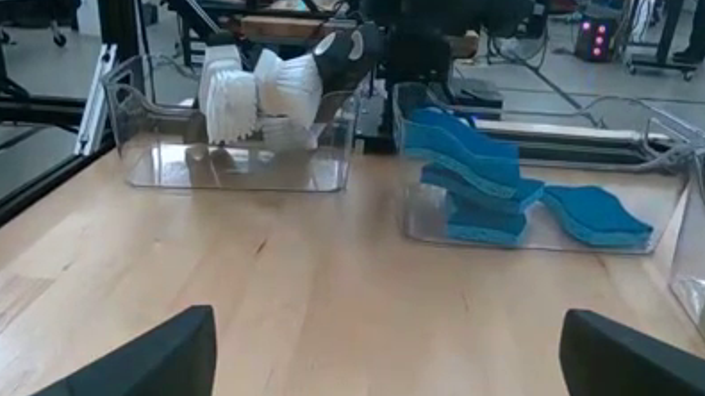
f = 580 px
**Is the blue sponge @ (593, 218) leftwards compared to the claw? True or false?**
False.

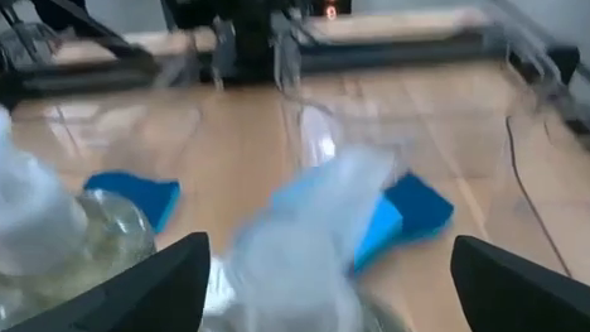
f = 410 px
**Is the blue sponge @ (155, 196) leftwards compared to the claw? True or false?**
True.

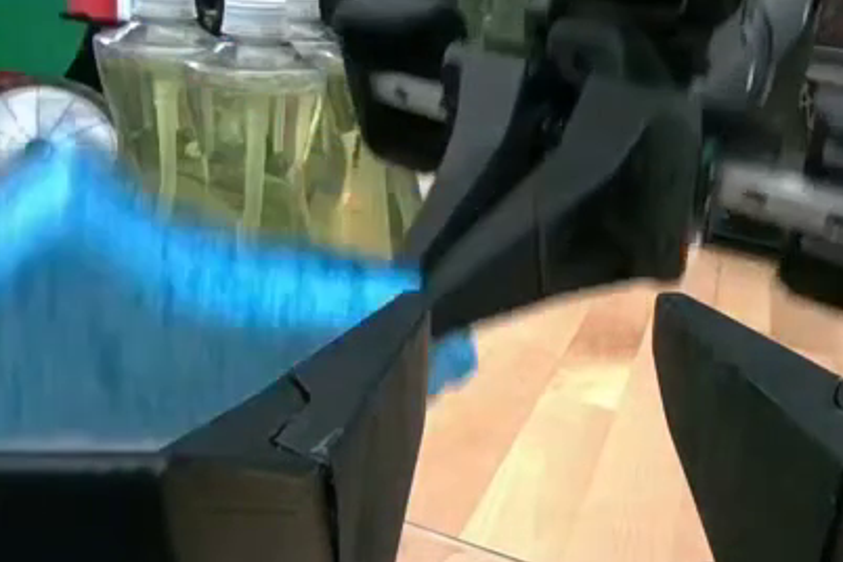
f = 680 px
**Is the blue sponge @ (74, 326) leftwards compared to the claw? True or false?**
True.

